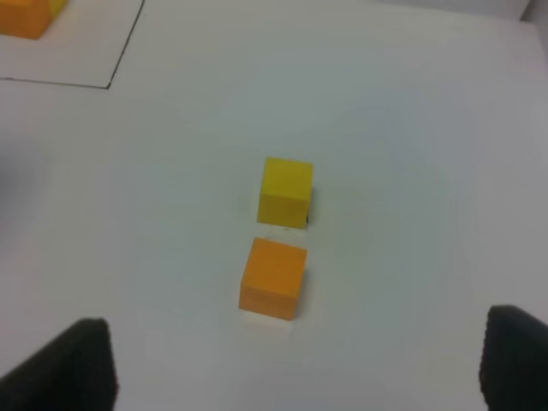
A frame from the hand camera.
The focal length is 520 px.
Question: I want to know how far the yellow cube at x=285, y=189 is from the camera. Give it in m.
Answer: 0.412 m

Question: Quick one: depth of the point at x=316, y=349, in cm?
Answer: 37.2 cm

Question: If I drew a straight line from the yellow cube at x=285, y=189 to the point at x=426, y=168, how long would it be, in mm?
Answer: 162 mm

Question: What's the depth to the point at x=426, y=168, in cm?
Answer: 49.8 cm

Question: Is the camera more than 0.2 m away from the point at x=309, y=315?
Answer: yep

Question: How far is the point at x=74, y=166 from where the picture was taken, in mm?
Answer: 453 mm

